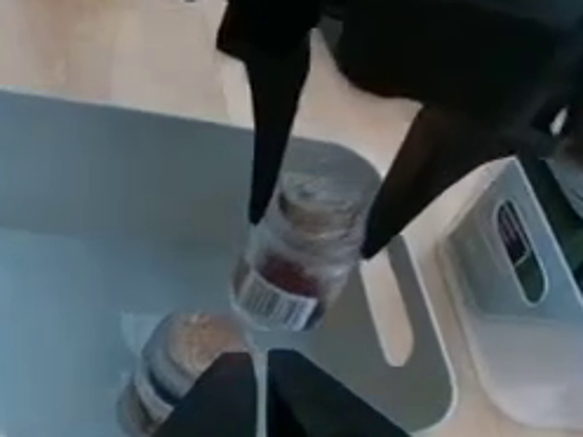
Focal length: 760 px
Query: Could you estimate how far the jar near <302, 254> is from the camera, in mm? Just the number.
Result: 272
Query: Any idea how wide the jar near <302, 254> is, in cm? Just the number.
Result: 3.9
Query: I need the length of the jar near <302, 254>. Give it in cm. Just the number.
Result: 6.3
